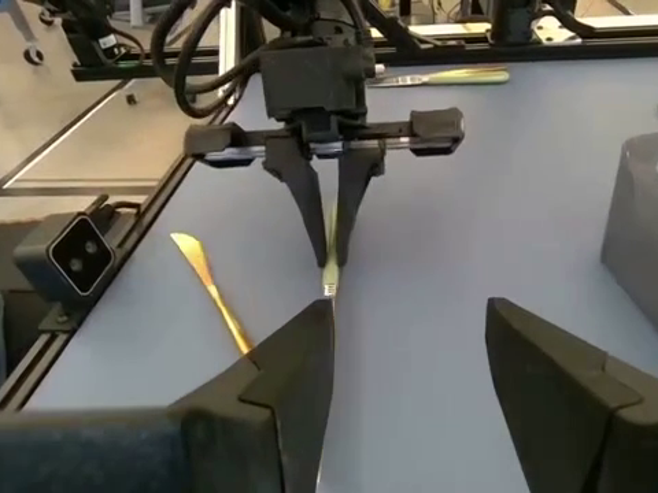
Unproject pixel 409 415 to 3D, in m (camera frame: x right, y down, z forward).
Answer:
(0.043, 0.090, 0.233)

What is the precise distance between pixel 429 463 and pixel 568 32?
0.60 metres

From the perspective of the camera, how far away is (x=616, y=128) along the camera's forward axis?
41.9cm

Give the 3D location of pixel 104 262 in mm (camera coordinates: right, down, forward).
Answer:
(-162, 11, 336)

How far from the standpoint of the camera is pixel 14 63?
3973mm

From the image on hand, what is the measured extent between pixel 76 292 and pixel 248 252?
118 mm

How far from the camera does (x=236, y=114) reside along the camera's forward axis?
0.55 m

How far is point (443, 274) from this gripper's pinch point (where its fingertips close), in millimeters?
207

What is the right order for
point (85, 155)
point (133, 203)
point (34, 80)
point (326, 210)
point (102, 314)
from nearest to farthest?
point (102, 314), point (326, 210), point (133, 203), point (85, 155), point (34, 80)

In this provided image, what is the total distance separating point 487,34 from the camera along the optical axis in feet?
1.95

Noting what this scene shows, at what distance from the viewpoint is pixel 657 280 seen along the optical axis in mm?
236

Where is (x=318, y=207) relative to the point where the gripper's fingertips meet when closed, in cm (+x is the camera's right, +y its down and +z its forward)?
(-2.6, -4.4, 18.7)

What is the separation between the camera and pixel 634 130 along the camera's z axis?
411 mm

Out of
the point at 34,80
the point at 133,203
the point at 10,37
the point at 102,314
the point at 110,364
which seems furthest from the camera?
the point at 10,37

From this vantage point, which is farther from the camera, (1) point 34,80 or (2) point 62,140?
(1) point 34,80

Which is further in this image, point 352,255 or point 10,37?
point 10,37

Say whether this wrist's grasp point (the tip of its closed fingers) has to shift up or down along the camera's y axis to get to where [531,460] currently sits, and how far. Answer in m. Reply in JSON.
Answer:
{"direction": "down", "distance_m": 0.023}

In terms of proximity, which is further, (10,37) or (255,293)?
(10,37)

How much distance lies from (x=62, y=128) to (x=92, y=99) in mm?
449

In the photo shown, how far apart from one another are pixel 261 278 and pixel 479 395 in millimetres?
170

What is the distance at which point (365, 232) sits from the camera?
35.0 cm

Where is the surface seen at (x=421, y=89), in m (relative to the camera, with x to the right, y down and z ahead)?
(0.115, -0.194, 0.539)

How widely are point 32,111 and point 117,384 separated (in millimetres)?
3658

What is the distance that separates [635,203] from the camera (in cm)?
24.1

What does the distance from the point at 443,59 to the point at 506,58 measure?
0.08m

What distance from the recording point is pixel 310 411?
7.6 centimetres

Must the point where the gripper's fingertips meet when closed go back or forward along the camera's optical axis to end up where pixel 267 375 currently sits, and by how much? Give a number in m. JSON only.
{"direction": "back", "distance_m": 0.040}
